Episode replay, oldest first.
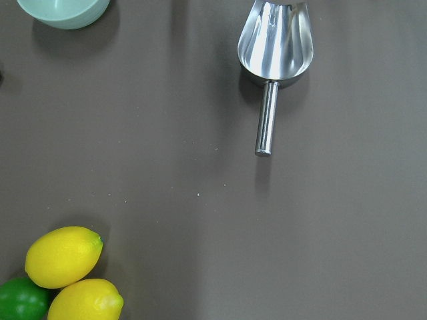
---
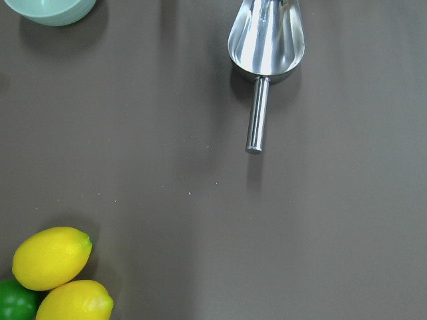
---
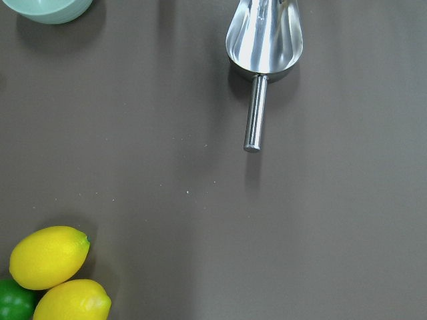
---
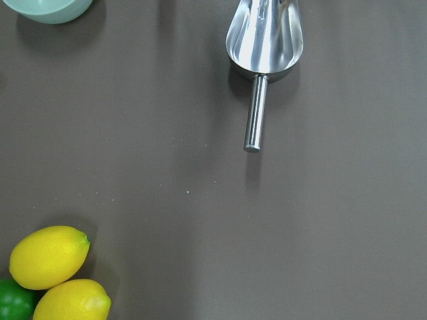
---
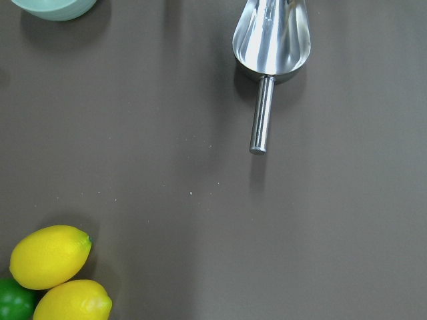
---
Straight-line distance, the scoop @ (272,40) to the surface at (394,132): 0.20 meters.
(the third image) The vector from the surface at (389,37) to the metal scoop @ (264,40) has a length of 0.17 meters.
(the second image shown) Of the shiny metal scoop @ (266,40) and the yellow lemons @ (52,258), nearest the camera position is the yellow lemons.
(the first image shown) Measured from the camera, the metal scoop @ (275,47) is 0.42 meters away.
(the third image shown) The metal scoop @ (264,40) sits 0.41 meters from the camera.
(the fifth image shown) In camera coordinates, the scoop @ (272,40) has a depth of 0.41 meters.
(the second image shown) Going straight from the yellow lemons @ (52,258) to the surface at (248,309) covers 0.23 meters.
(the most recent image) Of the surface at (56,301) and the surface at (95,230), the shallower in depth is the surface at (56,301).
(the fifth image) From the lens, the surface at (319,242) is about 0.38 meters away.
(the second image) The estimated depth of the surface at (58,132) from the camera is 0.42 meters.
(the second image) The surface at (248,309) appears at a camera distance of 0.37 meters.
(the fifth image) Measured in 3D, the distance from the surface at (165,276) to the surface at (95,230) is 0.11 meters.
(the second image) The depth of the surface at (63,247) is 0.35 meters.
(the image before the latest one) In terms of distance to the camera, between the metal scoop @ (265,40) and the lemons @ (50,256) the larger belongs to the metal scoop.
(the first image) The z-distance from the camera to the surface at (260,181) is 0.41 meters.
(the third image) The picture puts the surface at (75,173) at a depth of 0.41 meters.
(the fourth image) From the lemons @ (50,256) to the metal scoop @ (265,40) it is 0.37 meters.
